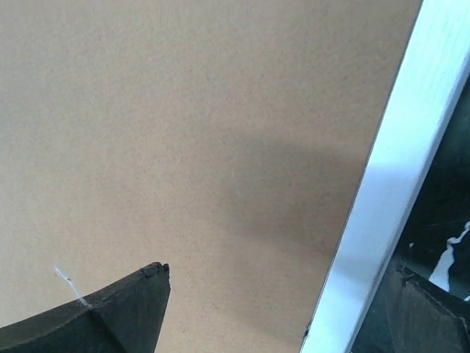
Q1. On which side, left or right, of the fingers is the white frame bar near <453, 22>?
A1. right

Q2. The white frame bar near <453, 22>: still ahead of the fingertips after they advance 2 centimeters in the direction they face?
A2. yes

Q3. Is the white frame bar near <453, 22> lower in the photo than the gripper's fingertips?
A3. no

